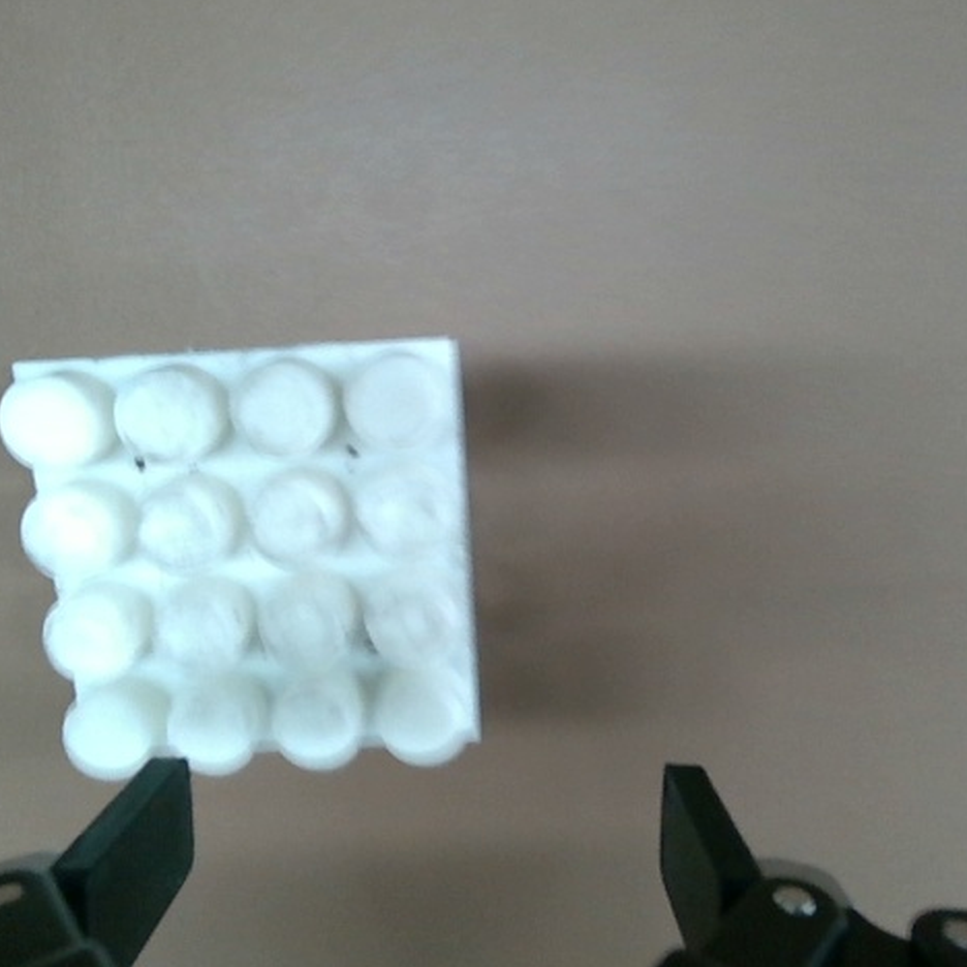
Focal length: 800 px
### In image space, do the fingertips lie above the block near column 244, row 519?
No.

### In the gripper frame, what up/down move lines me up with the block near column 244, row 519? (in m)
Shift 0.042 m up.

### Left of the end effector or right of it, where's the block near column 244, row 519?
Left!

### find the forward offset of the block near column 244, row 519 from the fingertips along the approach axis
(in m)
That'd be 0.080 m.

